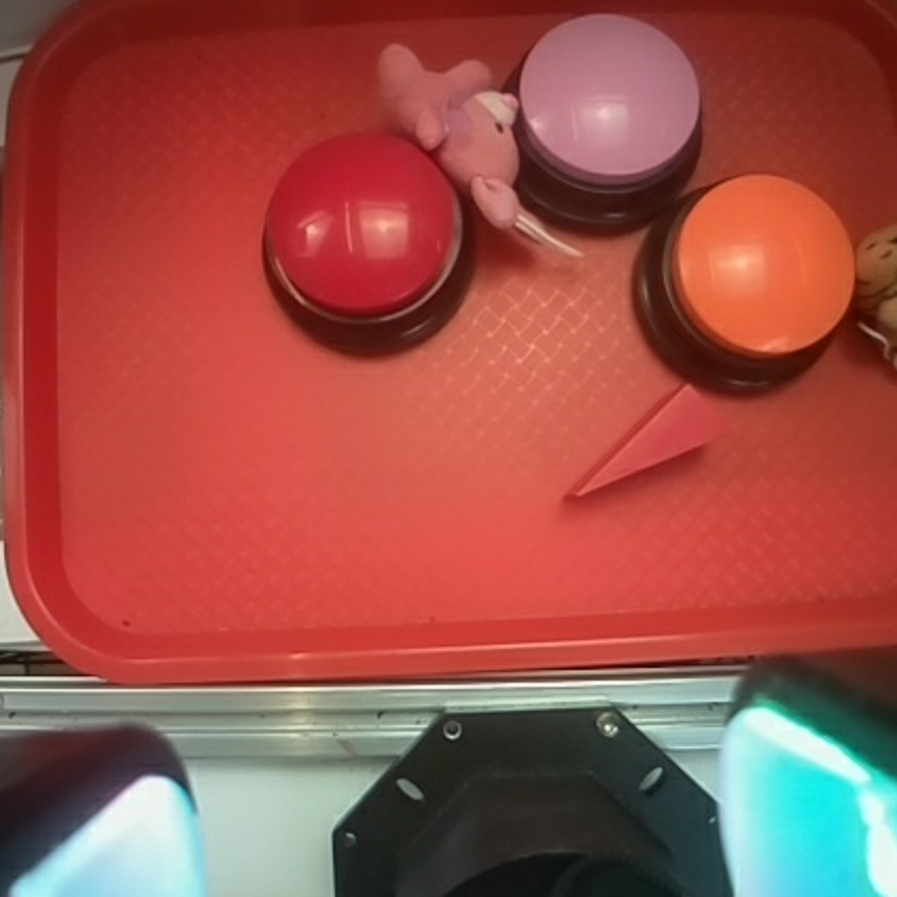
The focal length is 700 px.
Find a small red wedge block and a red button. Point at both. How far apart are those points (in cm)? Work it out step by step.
Small red wedge block: at (649, 450), depth ≈ 26.9 cm
Red button: at (365, 223), depth ≈ 25.9 cm
Difference in the image plane ≈ 13.7 cm
Depth difference = 26.9 - 25.9 = 1.0 cm
Distance = sqrt(difference in the image plane^2 + depth difference^2) = sqrt(13.7^2 + 1.0^2) = 13.7 cm
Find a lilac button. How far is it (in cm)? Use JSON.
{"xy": [609, 96], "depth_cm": 26.8}
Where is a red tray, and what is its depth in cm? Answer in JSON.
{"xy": [251, 552], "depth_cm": 29.4}
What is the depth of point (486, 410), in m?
0.30
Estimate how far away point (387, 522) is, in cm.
29.5
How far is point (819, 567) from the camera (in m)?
0.30
